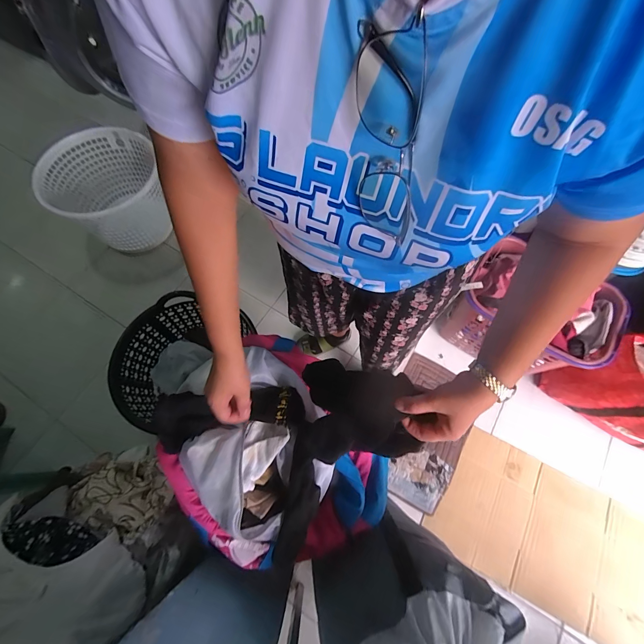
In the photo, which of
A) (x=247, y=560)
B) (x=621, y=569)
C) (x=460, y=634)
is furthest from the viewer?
(x=621, y=569)

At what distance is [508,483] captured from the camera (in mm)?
1153

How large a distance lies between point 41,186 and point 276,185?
4.749 ft

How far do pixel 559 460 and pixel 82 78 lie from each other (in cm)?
228.1

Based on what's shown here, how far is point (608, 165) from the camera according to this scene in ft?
0.658

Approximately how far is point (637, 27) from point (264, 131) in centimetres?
20.2

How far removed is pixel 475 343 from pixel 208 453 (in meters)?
1.010

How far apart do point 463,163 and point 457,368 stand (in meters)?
1.217

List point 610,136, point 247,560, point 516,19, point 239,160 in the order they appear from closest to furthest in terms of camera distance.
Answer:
point 516,19, point 610,136, point 239,160, point 247,560

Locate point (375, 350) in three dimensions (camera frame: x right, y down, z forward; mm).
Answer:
(126, 67, 755)

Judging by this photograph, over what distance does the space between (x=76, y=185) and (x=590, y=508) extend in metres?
2.324

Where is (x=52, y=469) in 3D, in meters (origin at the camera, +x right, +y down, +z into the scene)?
(-0.935, 0.513, 1.113)

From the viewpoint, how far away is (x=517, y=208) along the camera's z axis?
22.6cm

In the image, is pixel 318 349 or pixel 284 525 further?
pixel 318 349

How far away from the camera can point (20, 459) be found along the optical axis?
105.5 cm

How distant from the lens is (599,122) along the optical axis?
0.176 meters

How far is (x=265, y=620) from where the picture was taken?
1.723 ft

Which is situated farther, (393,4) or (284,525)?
(284,525)

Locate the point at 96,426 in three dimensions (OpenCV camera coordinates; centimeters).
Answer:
(-89.0, 41.2, 126.6)

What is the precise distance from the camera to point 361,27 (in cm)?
16.9

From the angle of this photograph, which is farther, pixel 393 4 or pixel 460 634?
pixel 460 634

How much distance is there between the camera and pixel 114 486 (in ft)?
2.131

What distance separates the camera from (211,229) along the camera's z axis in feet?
1.282
